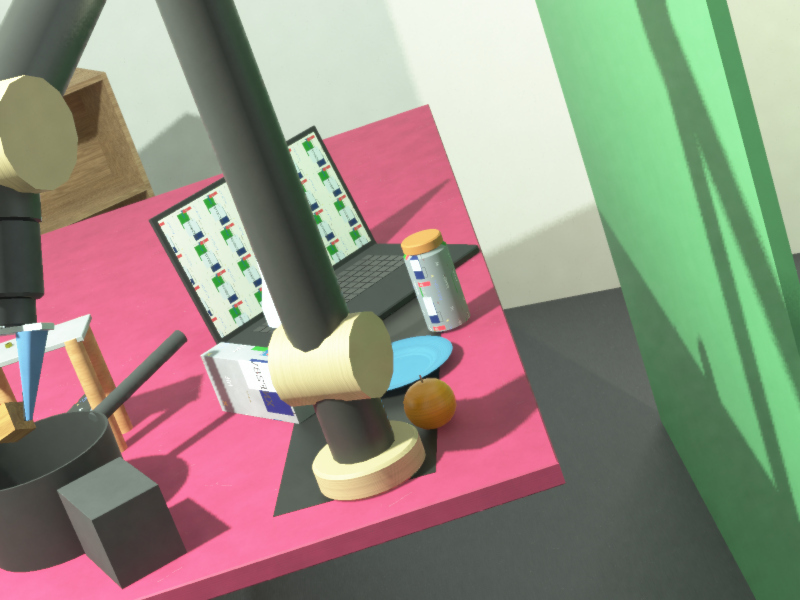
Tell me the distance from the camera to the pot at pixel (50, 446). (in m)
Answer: about 2.12 metres
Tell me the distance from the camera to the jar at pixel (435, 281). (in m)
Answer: about 2.22 metres
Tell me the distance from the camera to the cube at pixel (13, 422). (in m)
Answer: about 1.38 metres
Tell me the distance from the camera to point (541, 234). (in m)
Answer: about 4.62 metres
